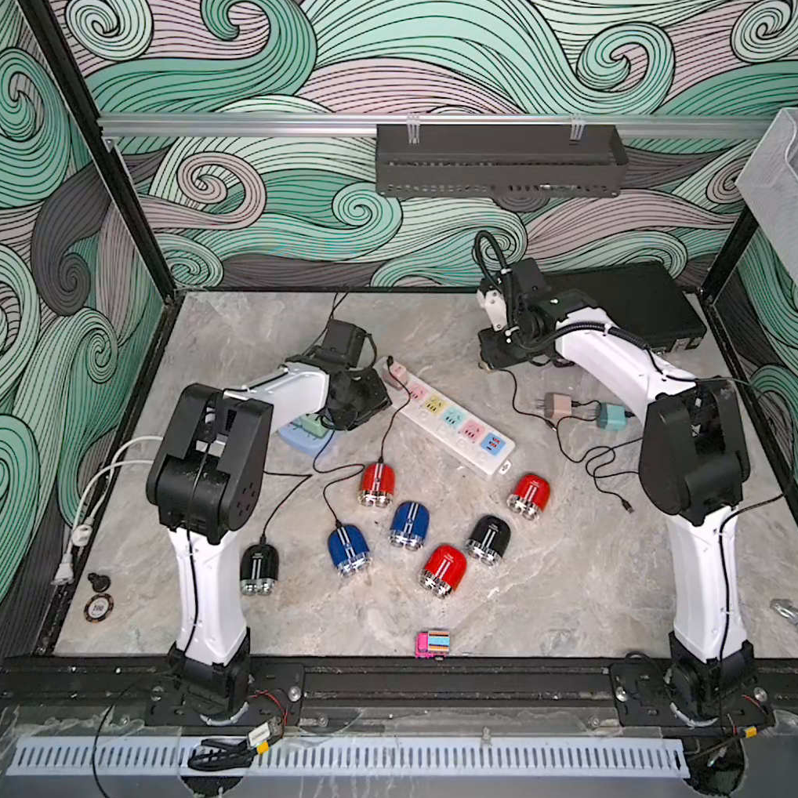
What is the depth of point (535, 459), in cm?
98.2
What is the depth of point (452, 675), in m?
0.776
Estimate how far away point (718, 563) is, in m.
0.603
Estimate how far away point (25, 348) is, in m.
0.829
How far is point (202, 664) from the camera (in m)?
0.640
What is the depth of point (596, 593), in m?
0.838
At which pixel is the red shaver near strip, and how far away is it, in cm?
(378, 480), 91.9 cm
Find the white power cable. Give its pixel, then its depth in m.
(80, 535), 0.917 m
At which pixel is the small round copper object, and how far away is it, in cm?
(99, 607), 82.1 cm
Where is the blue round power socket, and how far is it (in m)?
(299, 440), 0.972 m
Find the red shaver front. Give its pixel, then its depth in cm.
(446, 567), 82.9 cm
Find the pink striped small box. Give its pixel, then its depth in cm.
(428, 643), 76.4 cm
